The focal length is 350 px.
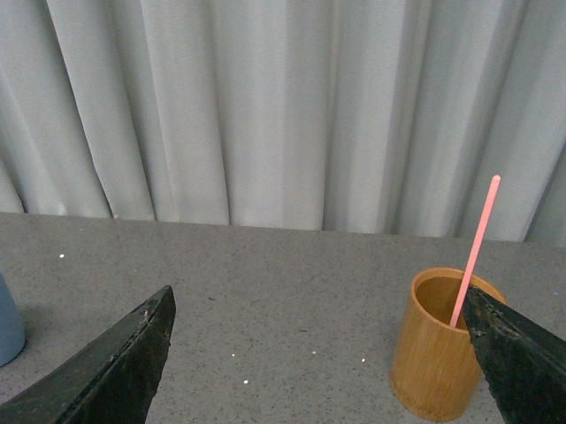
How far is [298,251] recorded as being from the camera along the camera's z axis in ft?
1.904

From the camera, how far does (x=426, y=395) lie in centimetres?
32.6

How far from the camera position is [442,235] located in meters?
0.628

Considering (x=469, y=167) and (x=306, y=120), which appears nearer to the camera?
(x=306, y=120)

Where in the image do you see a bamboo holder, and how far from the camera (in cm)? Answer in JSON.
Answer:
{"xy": [442, 345], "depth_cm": 29.0}

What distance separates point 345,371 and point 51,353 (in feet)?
1.127

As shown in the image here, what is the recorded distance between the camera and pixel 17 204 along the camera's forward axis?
0.701 metres

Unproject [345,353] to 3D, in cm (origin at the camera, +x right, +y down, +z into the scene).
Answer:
(7.2, 16.1, 41.1)

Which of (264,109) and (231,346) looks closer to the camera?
(231,346)

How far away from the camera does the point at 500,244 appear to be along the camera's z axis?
1.971 ft

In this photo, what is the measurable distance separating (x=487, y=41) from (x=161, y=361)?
0.551 metres

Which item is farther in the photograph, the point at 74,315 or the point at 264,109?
the point at 264,109

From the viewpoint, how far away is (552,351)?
0.072 metres

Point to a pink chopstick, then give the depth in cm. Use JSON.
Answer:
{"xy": [477, 248], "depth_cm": 32.2}

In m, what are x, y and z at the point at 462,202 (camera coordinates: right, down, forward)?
(0.318, -0.024, 0.623)

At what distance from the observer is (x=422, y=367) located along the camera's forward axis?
0.314 meters

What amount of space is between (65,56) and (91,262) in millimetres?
311

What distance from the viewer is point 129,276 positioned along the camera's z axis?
0.530 meters

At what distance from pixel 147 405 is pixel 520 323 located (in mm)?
91
